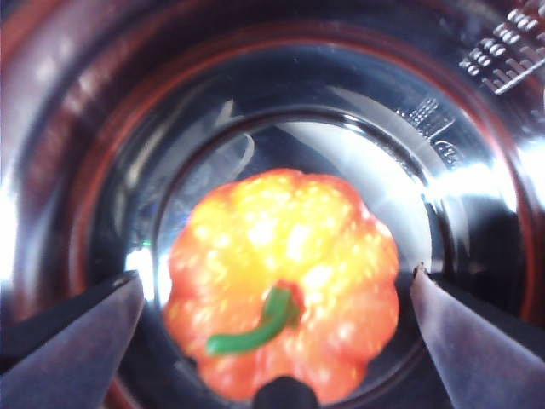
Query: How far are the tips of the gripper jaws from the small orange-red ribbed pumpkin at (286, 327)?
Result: 3.1 cm.
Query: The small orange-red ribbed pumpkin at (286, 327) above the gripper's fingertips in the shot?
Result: No.
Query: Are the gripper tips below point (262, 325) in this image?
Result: No.
